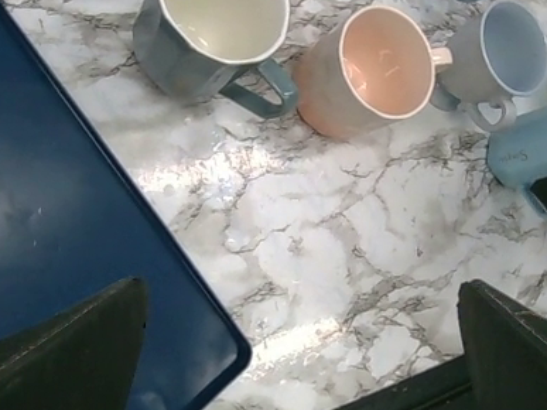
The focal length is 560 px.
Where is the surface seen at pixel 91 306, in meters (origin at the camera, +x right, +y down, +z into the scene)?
(-0.039, 0.022, 0.124)

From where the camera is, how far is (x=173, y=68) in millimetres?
366

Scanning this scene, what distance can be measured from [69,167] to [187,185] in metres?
0.083

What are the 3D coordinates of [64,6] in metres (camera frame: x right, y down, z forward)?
(-0.146, -0.140, 0.407)

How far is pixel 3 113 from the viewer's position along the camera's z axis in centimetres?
38.3

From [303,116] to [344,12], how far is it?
117 mm

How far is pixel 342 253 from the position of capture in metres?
0.480

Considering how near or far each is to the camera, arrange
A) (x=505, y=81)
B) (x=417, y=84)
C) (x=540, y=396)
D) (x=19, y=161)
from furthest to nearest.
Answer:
(x=505, y=81) → (x=417, y=84) → (x=19, y=161) → (x=540, y=396)

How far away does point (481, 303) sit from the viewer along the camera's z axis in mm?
124

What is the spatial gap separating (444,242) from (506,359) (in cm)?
43.9

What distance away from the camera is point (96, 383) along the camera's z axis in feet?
0.394

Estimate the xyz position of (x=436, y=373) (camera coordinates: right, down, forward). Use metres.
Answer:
(0.155, 0.161, 0.509)

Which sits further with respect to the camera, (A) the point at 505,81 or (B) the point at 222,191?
(A) the point at 505,81

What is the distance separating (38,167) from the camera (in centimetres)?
38.7

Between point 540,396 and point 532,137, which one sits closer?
point 540,396

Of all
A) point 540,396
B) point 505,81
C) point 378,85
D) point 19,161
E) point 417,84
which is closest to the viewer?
point 540,396

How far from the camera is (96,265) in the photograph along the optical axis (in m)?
0.394

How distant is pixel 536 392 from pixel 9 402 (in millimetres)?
87

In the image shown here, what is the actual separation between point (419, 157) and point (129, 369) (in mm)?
434

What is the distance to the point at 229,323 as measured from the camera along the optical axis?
42.6 centimetres

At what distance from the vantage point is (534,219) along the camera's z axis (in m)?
0.585

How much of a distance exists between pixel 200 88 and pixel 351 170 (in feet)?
0.542

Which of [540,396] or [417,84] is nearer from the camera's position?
[540,396]
